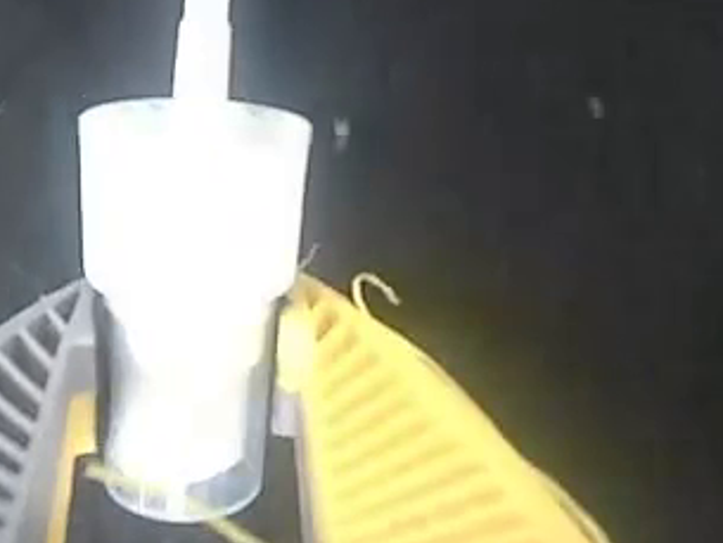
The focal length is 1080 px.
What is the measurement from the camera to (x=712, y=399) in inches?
5.31

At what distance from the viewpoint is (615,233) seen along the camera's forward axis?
0.417 ft

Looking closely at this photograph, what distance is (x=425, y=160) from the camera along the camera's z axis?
0.123 m

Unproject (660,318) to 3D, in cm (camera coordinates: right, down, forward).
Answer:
(3.4, 0.5, 13.1)

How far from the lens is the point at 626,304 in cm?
13.0

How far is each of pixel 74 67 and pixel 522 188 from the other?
53 mm

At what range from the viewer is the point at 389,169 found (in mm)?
122

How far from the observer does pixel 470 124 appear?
4.80 inches

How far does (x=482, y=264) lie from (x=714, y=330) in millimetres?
28

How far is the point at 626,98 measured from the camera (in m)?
0.122

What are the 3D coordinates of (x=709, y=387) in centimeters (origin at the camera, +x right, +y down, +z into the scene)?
(4.0, 1.3, 13.4)

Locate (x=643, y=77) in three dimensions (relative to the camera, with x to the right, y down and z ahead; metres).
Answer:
(0.031, -0.021, 0.121)

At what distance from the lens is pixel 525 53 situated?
119mm

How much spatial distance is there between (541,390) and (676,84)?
0.128ft

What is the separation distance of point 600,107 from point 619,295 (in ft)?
0.074

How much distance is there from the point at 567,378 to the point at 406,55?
4.3cm

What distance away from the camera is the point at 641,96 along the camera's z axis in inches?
4.79
